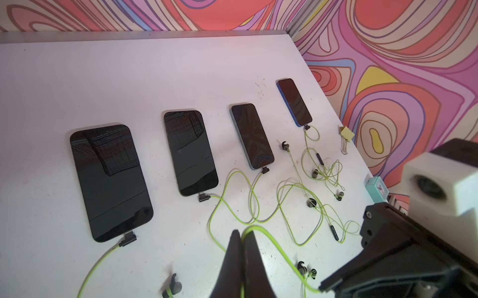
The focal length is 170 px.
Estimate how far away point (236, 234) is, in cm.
9.0
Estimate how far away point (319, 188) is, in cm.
44.5
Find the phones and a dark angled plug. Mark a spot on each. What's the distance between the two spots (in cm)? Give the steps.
Phones: at (190, 152), depth ~ 30.5 cm
Dark angled plug: at (203, 197), depth ~ 29.1 cm
Difference across the image ~ 7.8 cm
Depth difference = 30.5 - 29.1 = 1.4 cm
Straight-line distance = sqrt(difference across the image**2 + depth difference**2) = sqrt(7.8**2 + 1.4**2) = 7.9 cm
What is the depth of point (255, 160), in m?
0.368
